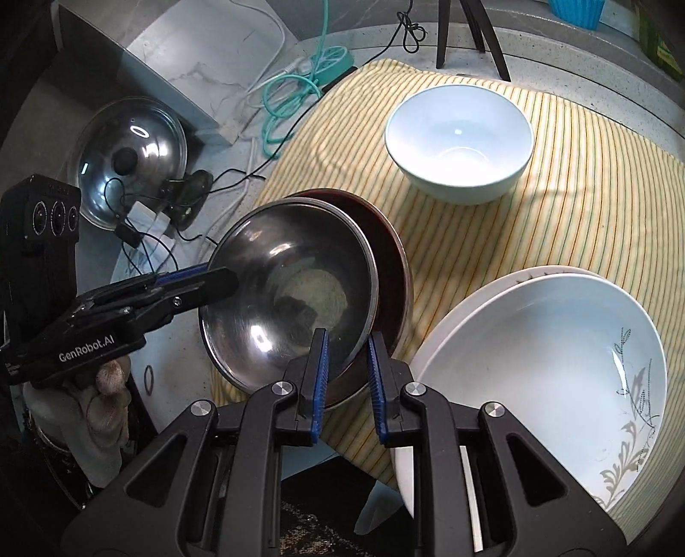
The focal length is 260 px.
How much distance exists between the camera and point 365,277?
147mm

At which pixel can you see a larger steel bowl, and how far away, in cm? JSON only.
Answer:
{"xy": [394, 274], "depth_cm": 13.4}

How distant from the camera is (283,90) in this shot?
1.480 ft

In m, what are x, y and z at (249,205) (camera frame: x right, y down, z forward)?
(-0.136, -0.098, 0.363)

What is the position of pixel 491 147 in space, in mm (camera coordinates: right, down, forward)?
(117, -98, 168)

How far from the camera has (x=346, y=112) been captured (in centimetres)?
28.7

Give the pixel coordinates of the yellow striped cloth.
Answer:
(577, 180)

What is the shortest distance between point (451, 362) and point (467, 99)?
0.641 ft

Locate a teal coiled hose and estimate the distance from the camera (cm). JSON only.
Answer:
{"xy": [287, 102], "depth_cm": 41.9}

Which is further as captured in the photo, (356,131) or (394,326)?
(356,131)

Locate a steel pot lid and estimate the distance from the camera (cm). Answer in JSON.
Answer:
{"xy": [132, 158], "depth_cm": 37.6}

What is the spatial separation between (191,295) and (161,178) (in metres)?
0.518

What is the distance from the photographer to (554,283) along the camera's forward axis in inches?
4.26

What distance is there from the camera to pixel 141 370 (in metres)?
0.399

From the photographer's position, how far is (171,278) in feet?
0.483

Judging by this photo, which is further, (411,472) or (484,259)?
(484,259)

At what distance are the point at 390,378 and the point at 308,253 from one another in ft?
0.350

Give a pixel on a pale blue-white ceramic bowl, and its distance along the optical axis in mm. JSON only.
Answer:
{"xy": [460, 142], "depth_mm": 185}

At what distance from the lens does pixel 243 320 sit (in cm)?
16.2

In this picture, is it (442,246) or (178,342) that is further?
(178,342)

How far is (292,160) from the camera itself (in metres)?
0.301

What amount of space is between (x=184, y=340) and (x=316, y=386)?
36.6 centimetres
